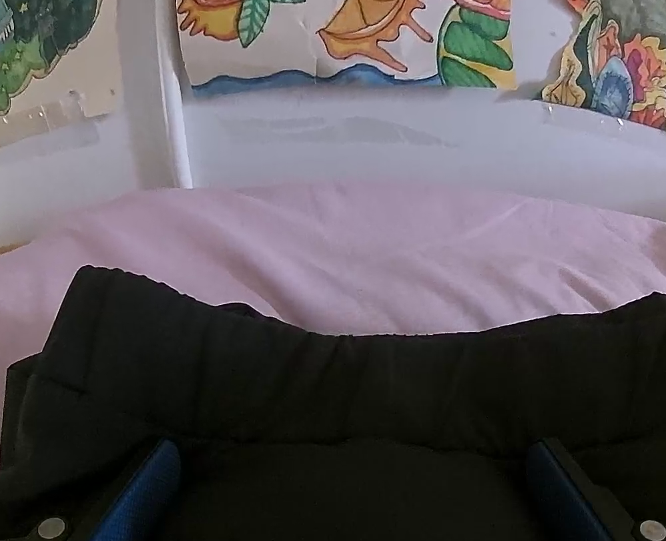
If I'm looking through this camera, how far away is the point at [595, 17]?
26.0 cm from the camera.
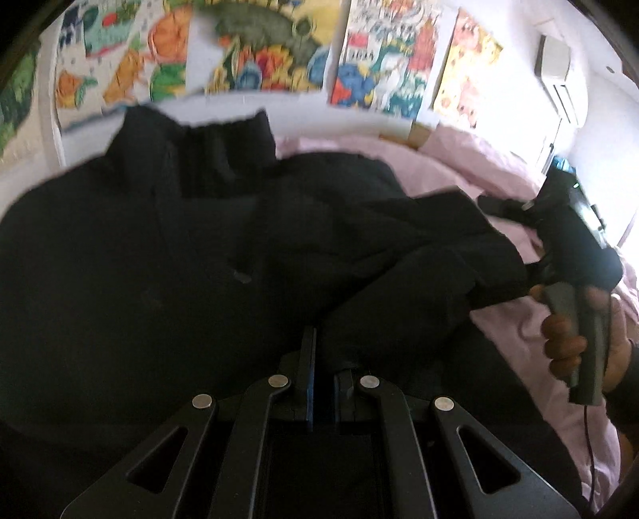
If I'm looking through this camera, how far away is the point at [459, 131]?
42.8 cm from the camera.
